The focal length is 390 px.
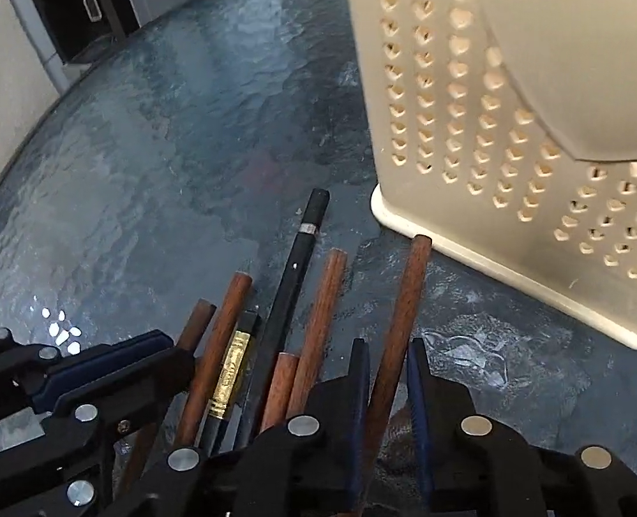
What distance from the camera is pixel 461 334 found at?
0.424 ft

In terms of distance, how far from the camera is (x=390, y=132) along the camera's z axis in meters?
0.113

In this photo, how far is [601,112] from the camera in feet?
0.195

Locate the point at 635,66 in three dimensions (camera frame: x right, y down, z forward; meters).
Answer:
(0.055, -0.035, 0.046)

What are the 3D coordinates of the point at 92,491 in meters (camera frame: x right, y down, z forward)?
(-0.050, 0.048, 0.062)

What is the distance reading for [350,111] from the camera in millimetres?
196

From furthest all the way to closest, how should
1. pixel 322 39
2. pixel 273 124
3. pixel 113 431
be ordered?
1. pixel 322 39
2. pixel 273 124
3. pixel 113 431

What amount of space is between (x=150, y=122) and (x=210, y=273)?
131 millimetres

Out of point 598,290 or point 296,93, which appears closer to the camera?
point 598,290

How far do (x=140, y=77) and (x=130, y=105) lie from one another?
39 millimetres

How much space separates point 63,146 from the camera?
0.801ft

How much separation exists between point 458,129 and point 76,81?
36.8 centimetres

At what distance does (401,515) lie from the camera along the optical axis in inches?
4.09

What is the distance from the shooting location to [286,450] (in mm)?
71

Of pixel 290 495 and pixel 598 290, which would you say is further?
pixel 598 290

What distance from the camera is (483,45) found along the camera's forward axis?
6.8 cm

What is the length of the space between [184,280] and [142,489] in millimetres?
111

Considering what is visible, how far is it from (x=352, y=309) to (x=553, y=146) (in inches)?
3.54

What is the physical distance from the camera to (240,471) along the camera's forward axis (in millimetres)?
65

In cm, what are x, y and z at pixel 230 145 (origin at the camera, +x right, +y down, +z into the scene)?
(-4.8, -6.0, 20.1)

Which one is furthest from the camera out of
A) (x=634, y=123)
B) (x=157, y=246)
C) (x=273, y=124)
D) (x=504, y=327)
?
(x=273, y=124)

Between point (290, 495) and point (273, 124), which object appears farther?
point (273, 124)

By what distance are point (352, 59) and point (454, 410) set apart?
8.41 inches
